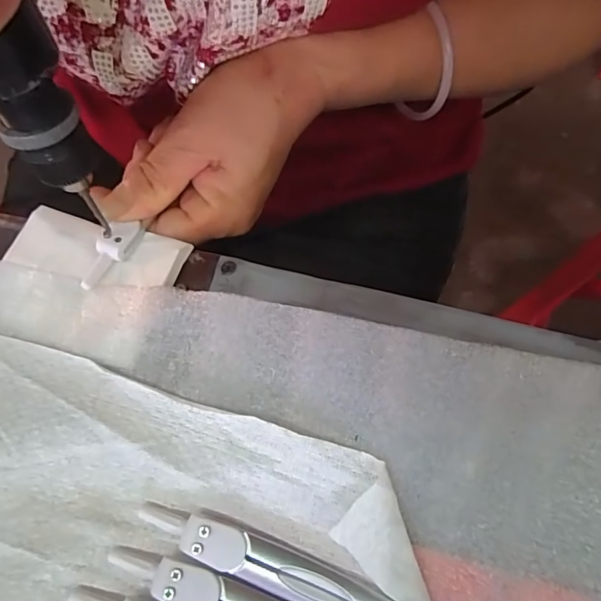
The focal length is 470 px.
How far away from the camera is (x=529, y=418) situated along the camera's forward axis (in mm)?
156

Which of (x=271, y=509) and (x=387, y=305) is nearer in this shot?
(x=271, y=509)

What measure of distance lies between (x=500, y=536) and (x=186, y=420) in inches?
4.77

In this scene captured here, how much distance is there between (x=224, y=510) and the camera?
0.561 feet

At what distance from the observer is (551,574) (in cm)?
15.6

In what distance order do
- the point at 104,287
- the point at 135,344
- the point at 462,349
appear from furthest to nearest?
the point at 104,287
the point at 135,344
the point at 462,349

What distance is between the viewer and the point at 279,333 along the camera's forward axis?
172 millimetres

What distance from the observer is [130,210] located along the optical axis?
22.5 centimetres

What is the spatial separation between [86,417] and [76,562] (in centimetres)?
5.2

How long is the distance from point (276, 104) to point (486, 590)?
0.211 metres

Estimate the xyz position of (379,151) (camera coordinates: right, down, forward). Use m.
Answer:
(0.052, -0.098, 0.319)

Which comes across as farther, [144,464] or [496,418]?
[144,464]

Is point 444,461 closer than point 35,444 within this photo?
Yes

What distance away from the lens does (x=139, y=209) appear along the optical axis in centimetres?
22.6

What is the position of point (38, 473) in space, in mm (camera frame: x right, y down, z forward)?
(-103, 68, 179)

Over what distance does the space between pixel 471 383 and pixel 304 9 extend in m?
0.158

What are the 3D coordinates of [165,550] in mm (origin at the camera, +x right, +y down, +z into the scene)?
(-50, 93, 169)

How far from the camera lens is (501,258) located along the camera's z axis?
1.058m

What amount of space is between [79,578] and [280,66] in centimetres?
22.3

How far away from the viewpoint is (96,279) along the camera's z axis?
21.9 centimetres

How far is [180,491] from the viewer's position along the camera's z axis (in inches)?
6.79

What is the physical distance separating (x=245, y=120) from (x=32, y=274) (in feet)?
0.404

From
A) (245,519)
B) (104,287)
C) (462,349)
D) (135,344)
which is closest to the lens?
(462,349)
